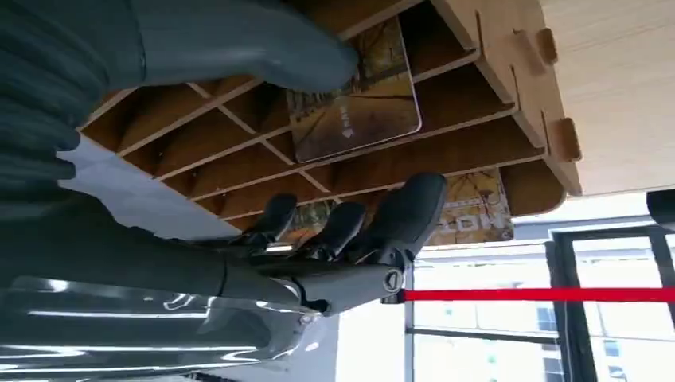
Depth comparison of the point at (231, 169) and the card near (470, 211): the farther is the point at (231, 169).
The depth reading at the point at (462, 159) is 161mm.
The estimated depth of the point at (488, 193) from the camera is 171mm.
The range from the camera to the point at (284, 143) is 178mm.
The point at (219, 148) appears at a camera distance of 186mm.
